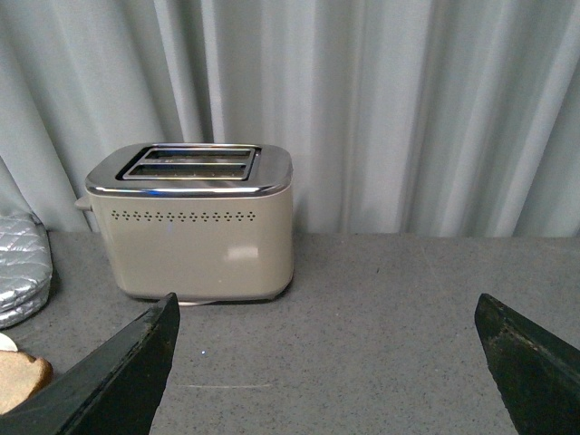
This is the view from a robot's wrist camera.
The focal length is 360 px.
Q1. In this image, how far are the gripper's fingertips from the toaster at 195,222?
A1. 345 mm

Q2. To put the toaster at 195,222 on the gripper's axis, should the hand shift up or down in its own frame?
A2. down

